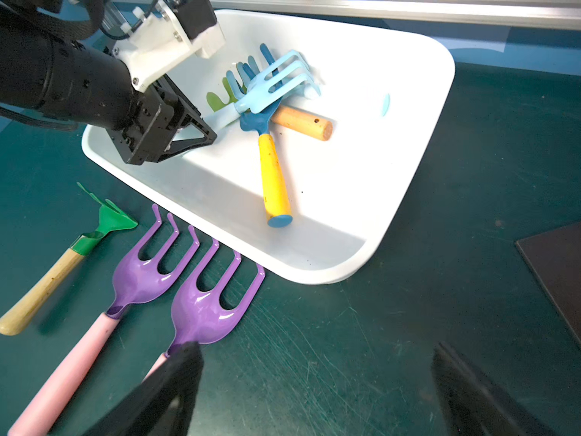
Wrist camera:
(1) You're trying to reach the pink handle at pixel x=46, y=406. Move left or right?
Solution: Left, I think.
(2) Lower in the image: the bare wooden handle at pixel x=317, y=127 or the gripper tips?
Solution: In the image, the gripper tips appear lower than the bare wooden handle at pixel x=317, y=127.
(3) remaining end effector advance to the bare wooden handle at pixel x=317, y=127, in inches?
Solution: About 9.9 in along the axis.
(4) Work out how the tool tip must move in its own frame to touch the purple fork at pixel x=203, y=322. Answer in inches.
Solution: The fingertips will meet the purple fork at pixel x=203, y=322 after a gripper-frame move of 4.0 in left, 3.9 in down and 4.3 in forward.
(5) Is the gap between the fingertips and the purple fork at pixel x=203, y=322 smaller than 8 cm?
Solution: no
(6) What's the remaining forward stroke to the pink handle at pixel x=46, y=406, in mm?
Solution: Around 66 mm to go.
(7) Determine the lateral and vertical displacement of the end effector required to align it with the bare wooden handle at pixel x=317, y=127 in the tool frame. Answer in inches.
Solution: Move the gripper 0.2 in right and 1.7 in up.
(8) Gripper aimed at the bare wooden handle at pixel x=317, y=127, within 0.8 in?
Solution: no
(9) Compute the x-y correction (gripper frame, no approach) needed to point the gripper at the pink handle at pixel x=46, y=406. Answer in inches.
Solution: In the gripper's own frame, pointing the fingers straight at the pink handle at pixel x=46, y=406 calls for a shift of 9.0 in left and 5.8 in down.
